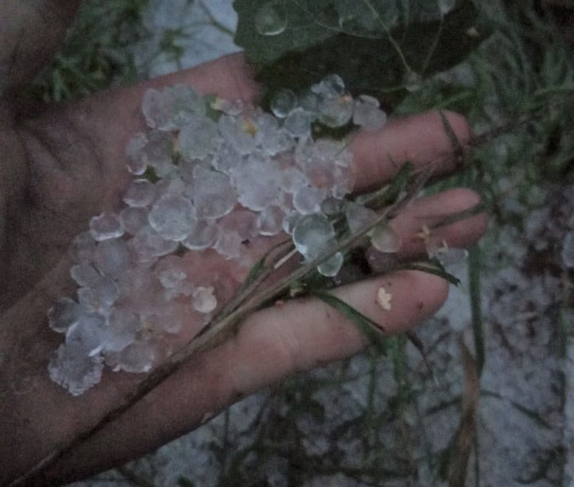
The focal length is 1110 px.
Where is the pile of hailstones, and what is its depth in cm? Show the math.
Location: (201, 210)
Opposite edges: (51, 360), (343, 87)
Apparent span = √((343 − 51)² + (360 − 87)²) = 400 px
Actual span ≈ 10.3 cm
Depth = focal length × actual span / apparent span = 1110 × 10.3 / 400 = 28.6 cm
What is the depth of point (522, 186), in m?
0.34
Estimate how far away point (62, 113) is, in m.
0.29
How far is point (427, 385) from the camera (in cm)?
33.3
